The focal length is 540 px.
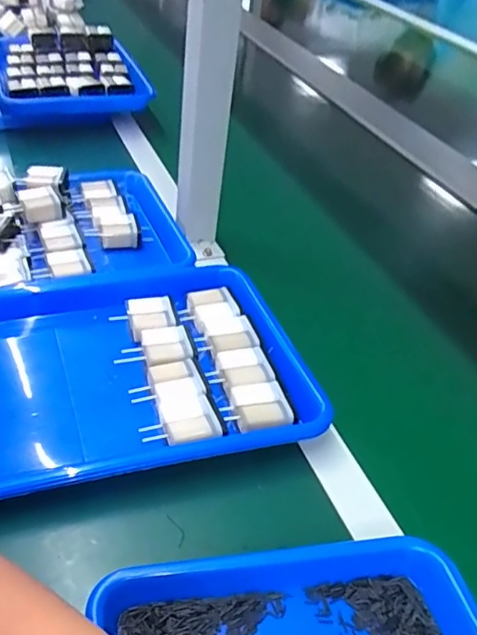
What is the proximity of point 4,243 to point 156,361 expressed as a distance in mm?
253

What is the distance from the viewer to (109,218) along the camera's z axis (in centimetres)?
69.9

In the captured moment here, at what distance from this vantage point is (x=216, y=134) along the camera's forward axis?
2.185 feet

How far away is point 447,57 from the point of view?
249.3 centimetres

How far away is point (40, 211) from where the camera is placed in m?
0.664

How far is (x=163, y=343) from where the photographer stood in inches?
20.29

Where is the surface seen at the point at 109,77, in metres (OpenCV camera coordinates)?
(-0.238, -0.388, 1.038)

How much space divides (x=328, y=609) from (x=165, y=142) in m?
0.841

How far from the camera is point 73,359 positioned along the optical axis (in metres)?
0.512

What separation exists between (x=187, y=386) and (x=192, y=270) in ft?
0.593

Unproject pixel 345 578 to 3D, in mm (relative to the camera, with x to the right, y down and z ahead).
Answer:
(74, 186, 362)

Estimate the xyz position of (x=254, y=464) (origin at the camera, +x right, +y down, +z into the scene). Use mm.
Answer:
(11, 125, 434)

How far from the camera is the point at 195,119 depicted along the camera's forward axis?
65.7 centimetres

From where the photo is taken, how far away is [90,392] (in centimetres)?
47.2

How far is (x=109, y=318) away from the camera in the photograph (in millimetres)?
554

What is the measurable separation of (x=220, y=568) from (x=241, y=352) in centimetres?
22.2

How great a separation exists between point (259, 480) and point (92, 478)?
5.35 inches

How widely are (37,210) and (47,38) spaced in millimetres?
595
